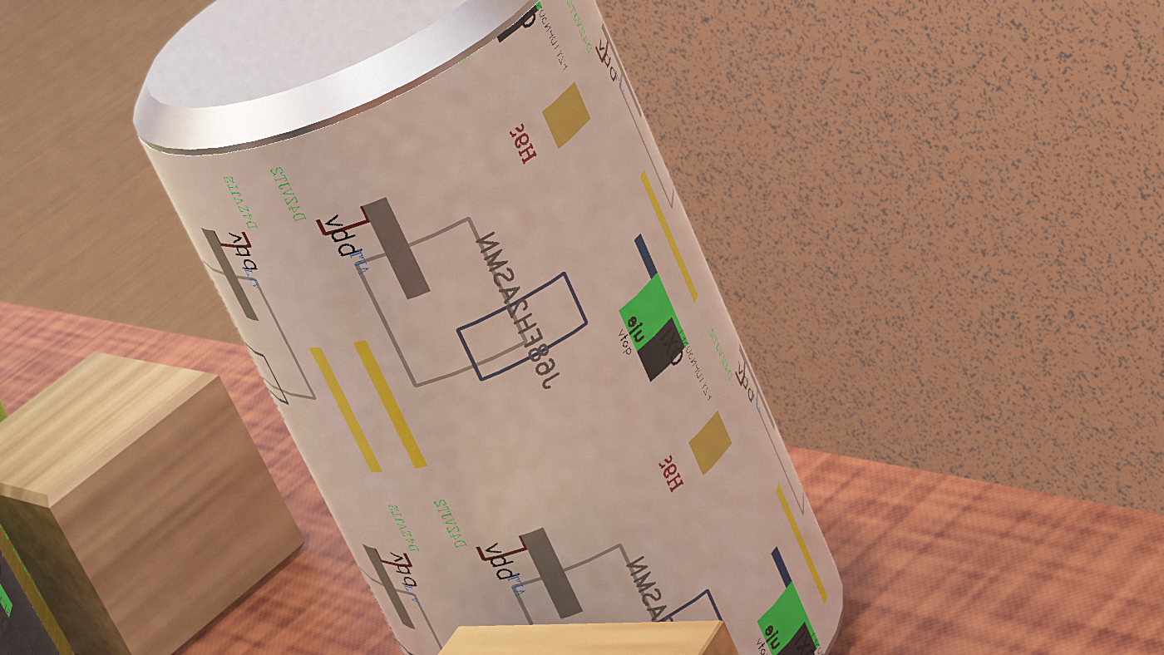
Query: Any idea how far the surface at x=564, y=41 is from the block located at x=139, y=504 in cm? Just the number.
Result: 16
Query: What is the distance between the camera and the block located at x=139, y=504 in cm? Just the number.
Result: 52
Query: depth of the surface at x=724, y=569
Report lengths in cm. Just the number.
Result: 43
